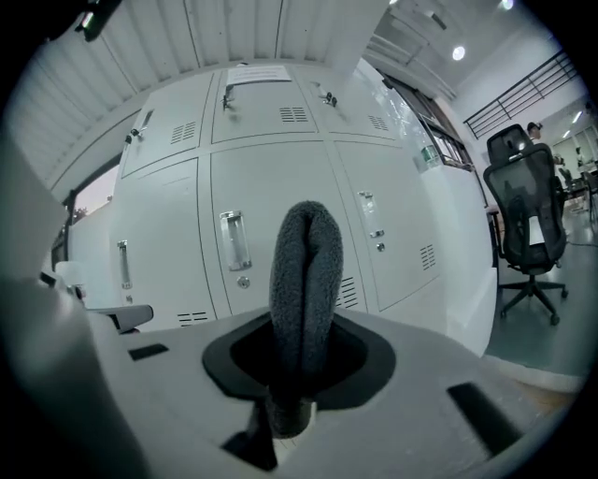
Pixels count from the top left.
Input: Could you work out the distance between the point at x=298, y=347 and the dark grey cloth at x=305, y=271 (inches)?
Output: 1.7 inches
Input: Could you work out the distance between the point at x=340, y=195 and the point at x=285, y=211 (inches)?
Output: 4.9 inches
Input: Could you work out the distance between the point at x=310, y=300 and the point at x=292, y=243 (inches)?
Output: 1.3 inches
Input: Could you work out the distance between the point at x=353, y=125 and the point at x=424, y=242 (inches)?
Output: 15.4 inches
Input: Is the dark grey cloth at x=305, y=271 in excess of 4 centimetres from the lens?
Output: yes
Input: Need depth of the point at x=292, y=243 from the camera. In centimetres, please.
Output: 7.8 centimetres
